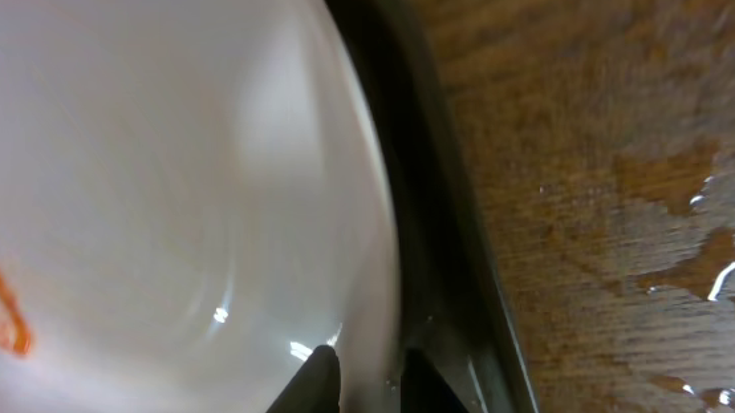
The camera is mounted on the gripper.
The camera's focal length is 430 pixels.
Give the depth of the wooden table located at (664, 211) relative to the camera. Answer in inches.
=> 3.2 in.
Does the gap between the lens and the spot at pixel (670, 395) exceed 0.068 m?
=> Yes.
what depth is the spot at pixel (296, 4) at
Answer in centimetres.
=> 8.8 cm.
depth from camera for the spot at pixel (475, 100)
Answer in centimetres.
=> 8.7 cm.
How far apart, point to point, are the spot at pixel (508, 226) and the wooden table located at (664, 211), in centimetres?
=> 2.8 cm.
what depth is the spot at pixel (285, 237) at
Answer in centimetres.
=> 10.4 cm.
